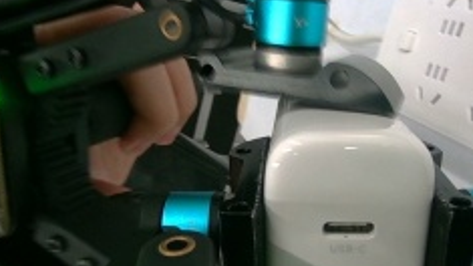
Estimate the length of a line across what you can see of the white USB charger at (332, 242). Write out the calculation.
Physical span ≈ 2.8 cm
Edges: (266, 242), (425, 242)
Apparent span = 425 − 266 = 159 px
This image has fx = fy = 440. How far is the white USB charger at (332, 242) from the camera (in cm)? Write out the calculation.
Distance from the camera = focal length × physical span / apparent span = 440 × 2.8 / 159 = 7.7 cm
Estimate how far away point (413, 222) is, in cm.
7.6
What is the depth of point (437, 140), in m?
0.279
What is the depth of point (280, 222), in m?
0.076
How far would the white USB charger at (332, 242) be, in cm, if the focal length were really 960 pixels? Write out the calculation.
Distance from the camera = focal length × physical span / apparent span = 960 × 2.8 / 159 = 16.9 cm
